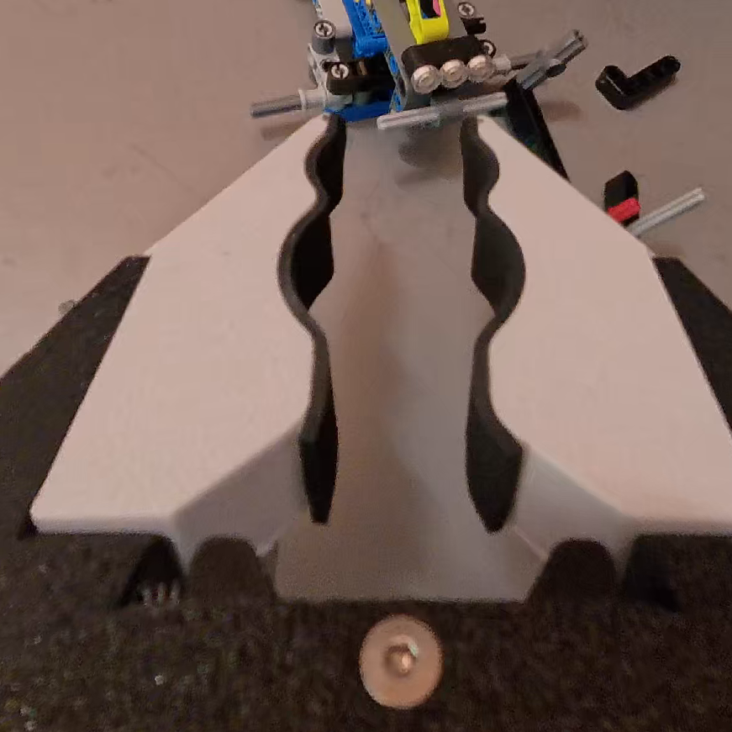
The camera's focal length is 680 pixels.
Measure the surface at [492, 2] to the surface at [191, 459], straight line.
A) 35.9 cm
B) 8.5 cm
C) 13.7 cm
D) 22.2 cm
D)
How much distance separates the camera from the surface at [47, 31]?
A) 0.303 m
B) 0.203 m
B)
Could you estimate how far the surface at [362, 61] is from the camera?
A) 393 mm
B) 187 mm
B)
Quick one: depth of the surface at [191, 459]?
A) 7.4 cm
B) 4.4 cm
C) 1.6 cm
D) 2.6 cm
A)
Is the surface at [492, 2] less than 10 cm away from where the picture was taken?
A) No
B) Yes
A)
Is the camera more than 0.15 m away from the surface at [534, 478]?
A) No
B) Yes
A)
